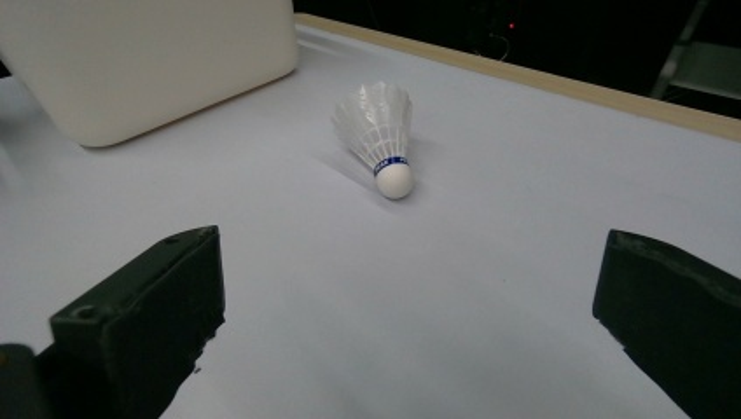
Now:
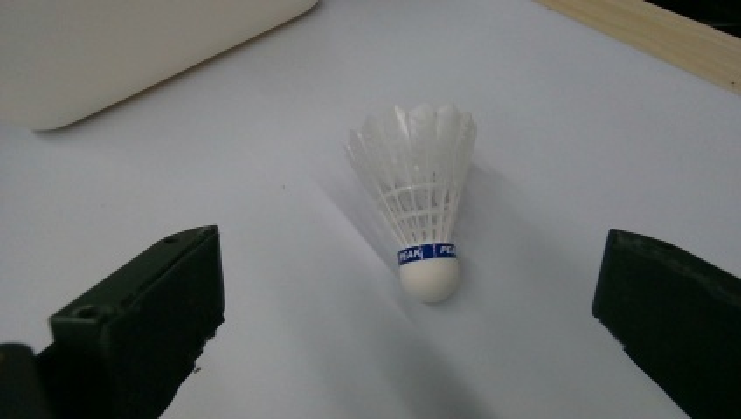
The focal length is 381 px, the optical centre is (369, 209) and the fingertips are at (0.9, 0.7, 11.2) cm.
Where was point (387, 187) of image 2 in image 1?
[362, 131]
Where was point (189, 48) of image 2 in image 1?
[210, 90]
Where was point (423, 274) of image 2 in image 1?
[388, 176]
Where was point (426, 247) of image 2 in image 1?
[389, 159]
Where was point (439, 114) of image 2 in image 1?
[388, 88]
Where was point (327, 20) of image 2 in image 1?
[303, 79]
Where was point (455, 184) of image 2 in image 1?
[402, 129]
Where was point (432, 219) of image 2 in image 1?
[392, 144]
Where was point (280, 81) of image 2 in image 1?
[275, 111]
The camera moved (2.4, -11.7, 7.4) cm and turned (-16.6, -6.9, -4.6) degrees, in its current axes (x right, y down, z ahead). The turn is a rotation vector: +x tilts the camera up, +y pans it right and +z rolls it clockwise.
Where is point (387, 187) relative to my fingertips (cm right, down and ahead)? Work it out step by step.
Same point in image 1: (362, 131)
Lens distortion: small
Without the rotation = (362, 131) rotated by (16.6, 6.9, 4.6) degrees = (422, 6)
Shift in y = 6 − 187 = -181 px
Pixels from centre = 6 − 209 = -203 px
Depth = (focal length × move down − pixels from centre × move ahead) / shift = (381 × (-11.7) − (-203) × 7.4) / (-181) = (-4457.7 − (-1502.2)) / (-181) = -2955.5 / (-181) = 16.3 cm
Right of the camera = (x − centre x) × depth / focal length = (387 − 369) × 16.3 / 381 = 0.8 cm
Down from the camera = (y − centre y) × depth / focal length = (187 − 209) × 16.3 / 381 = -0.9 cm
From the fingertips = (right, down, depth) − fingertips = (0.8, -0.9, 16.3) − (0.9, 0.7, 11.2) = (-0.1, -1.6, 5.1) cm
Between the fingers? no
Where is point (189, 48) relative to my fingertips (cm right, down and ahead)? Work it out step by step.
Same point in image 1: (210, 90)
Lens distortion: small
Without the rotation = (210, 90) rotated by (16.6, 6.9, 4.6) degrees = (258, -51)
Shift in y = -51 − 48 = -99 px
Pixels from centre = -51 − 209 = -260 px
Depth = (focal length × move down − pixels from centre × move ahead) / shift = (381 × (-11.7) − (-260) × 7.4) / (-99) = (-4457.7 − (-1924)) / (-99) = -2533.7 / (-99) = 25.6 cm
Right of the camera ≈ -12.3 cm
Down from the camera ≈ -11.0 cm
From the fingertips = (right, down, depth) − fingertips = (-12.3, -11.0, 25.6) − (0.9, 0.7, 11.2) = (-13.2, -11.7, 14.4) cm
Between the fingers? no
